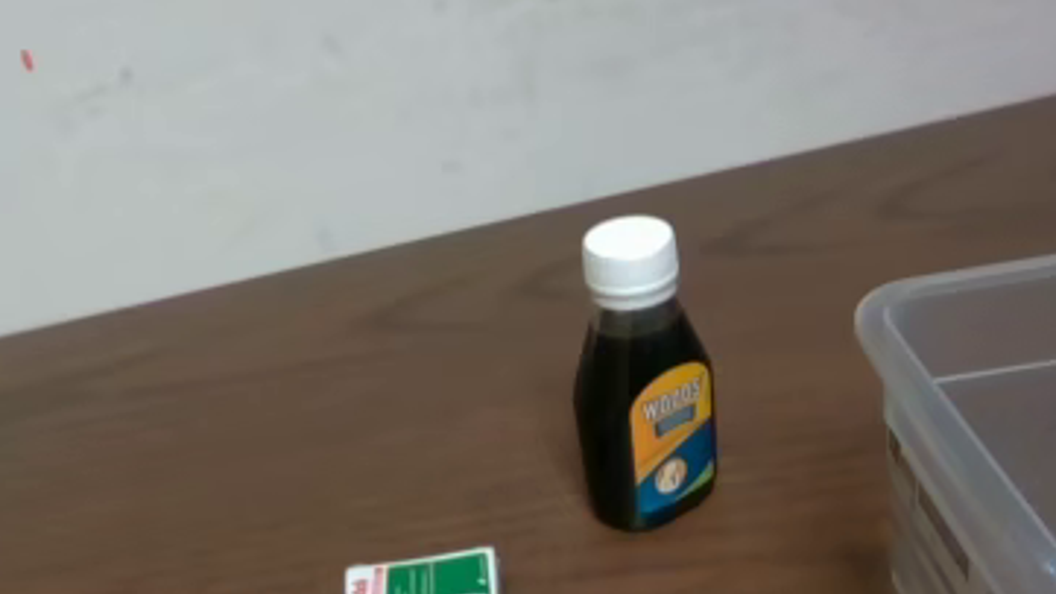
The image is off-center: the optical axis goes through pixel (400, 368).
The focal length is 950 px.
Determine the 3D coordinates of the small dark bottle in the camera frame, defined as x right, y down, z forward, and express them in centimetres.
(8.0, 0.0, 31.5)
